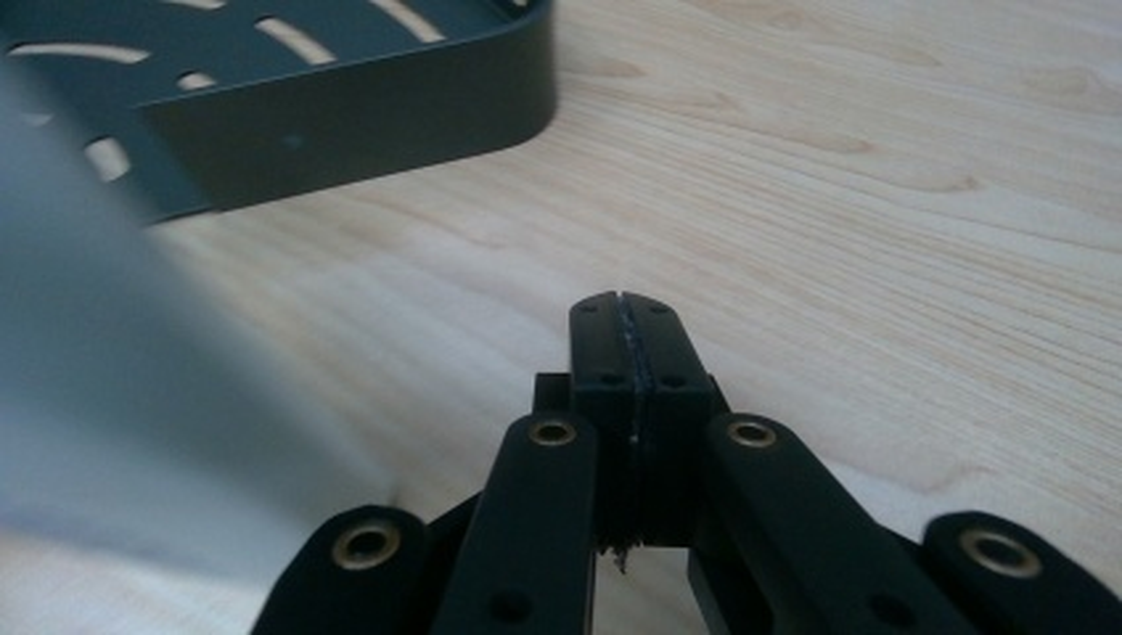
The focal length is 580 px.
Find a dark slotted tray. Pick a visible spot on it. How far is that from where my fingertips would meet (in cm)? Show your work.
Where the fingertips would meet: at (605, 350), depth: about 11.2 cm
Dark slotted tray: at (369, 88), depth: about 16.3 cm
Forward = object depth - fingertip depth = 16.3 - 11.2 = 5.1 cm
Right of the fingertips: about -6.3 cm
Down from the fingertips: about -7.1 cm
Distance = sqrt(forward^2 + right^2 + down^2) = sqrt(5.1^2 + (-6.3)^2 + (-7.1)^2) = 10.8 cm
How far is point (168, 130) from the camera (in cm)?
15.6
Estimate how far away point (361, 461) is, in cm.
13.4
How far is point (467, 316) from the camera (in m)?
0.161
